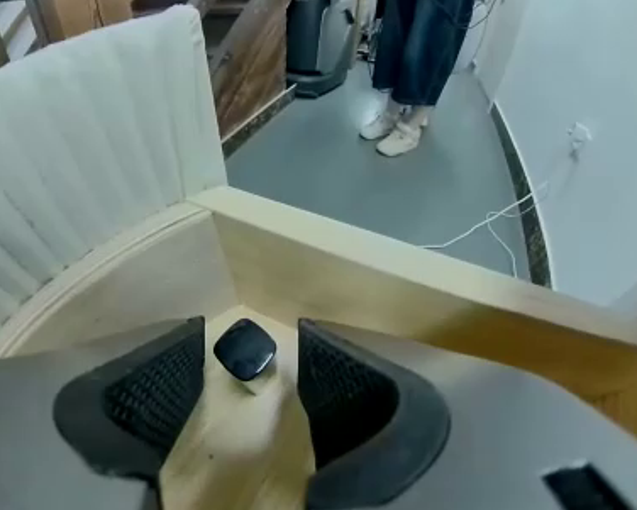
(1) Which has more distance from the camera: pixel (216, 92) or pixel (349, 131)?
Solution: Pixel (349, 131)
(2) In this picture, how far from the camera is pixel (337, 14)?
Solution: Approx. 109.2 centimetres
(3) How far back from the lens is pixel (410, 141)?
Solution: Approx. 114.7 centimetres
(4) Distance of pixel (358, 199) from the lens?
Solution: Approx. 99.9 centimetres
